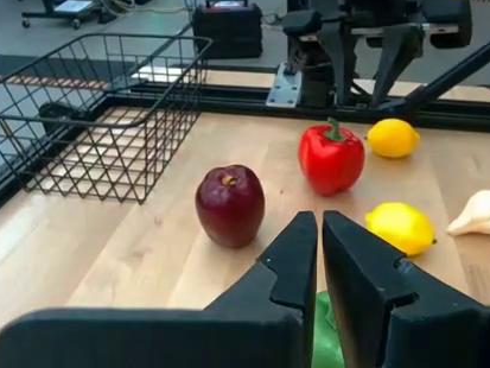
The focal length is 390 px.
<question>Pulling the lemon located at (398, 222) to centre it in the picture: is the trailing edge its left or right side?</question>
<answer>right</answer>
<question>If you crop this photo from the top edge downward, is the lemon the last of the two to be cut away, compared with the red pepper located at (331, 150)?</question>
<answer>yes</answer>
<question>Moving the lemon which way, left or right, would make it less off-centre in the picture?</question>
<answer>left</answer>
